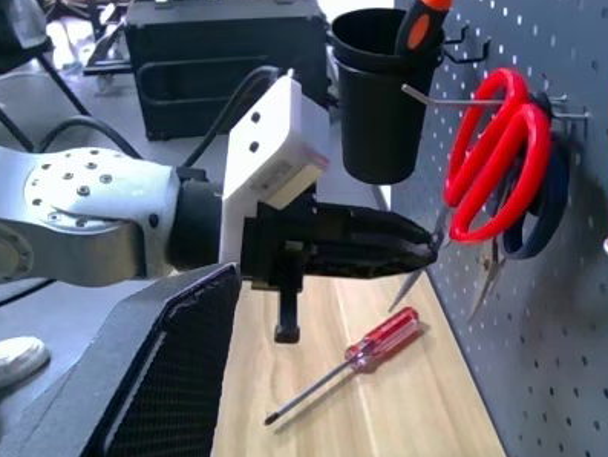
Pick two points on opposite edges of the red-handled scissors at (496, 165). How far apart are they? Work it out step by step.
Physical span ≈ 8.6 cm
Edge pixels: (476, 241), (522, 75)
Span in the image = √((522 - 476)² + (241 - 75)²) = 172 px
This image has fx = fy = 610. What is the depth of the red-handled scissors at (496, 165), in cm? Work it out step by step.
Distance = focal length · physical span / span in the image = 610 · 8.6 / 172 = 30.5 cm
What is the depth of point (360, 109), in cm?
44.8
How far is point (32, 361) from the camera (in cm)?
137.3
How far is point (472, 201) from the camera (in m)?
0.310
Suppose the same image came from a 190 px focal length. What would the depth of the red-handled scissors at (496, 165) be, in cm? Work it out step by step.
Distance = focal length · physical span / span in the image = 190 · 8.6 / 172 = 9.5 cm
